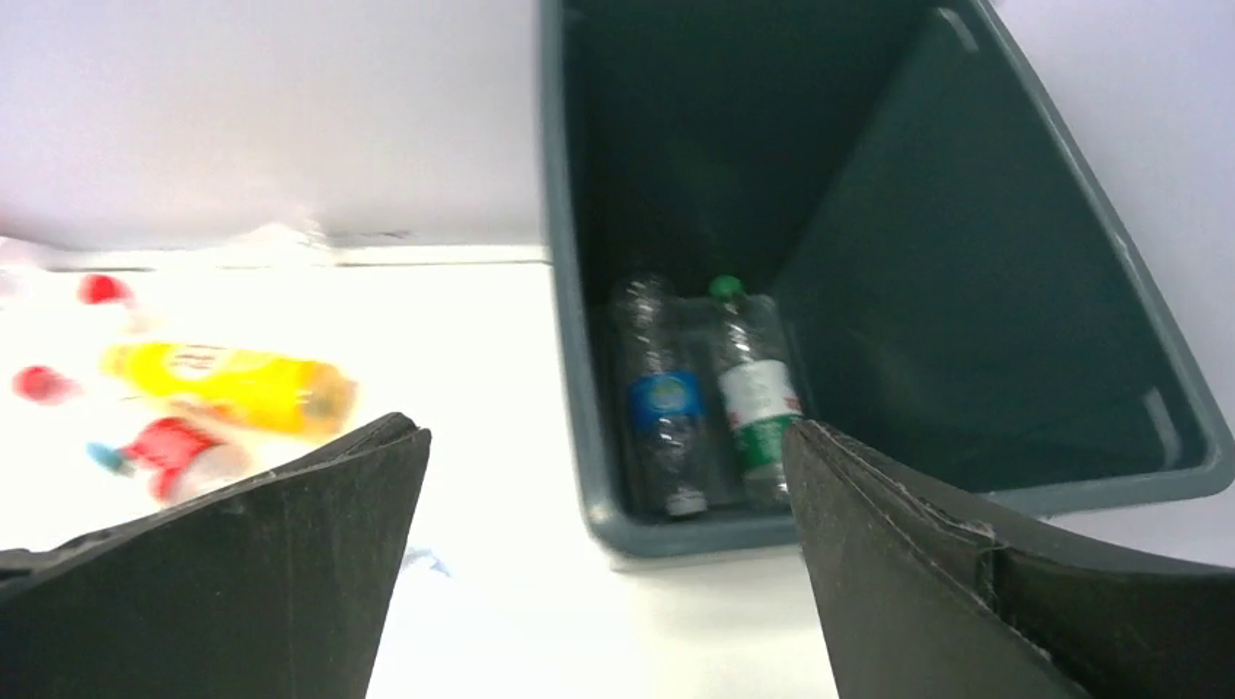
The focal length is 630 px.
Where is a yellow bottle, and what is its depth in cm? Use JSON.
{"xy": [271, 392], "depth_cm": 51.3}
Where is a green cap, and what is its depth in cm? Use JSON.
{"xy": [727, 284], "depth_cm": 61.3}
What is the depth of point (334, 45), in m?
0.462
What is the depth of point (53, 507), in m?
0.523
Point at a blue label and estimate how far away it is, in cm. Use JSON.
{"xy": [661, 396], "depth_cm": 54.4}
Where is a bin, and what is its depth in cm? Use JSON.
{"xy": [816, 146], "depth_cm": 46.8}
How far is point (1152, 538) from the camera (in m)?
0.400
